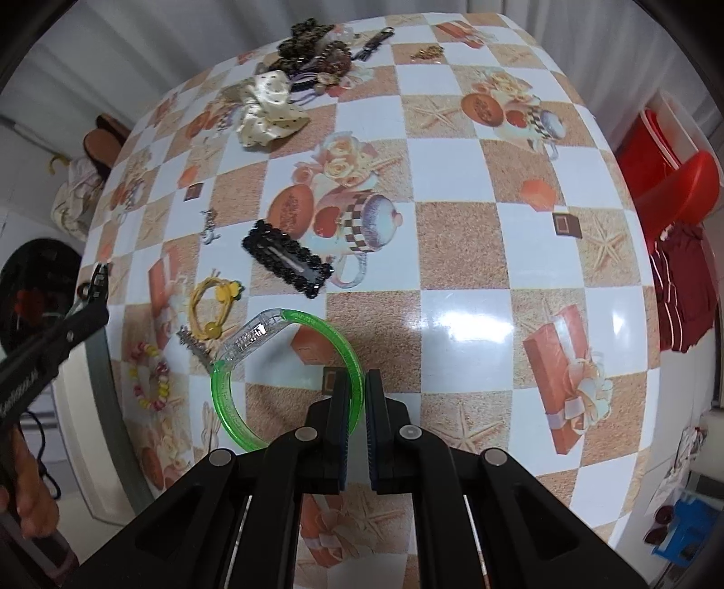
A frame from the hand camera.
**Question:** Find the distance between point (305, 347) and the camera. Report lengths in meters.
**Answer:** 0.191 meters

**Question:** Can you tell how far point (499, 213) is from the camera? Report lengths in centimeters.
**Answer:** 17.6 centimeters

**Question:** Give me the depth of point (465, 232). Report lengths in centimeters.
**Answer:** 18.0 centimeters

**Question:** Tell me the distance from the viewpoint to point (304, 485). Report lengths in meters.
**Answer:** 0.061 meters

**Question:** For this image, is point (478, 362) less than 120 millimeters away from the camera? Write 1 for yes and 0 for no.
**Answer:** 0

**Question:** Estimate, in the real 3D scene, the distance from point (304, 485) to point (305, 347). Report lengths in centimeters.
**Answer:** 13.4 centimeters

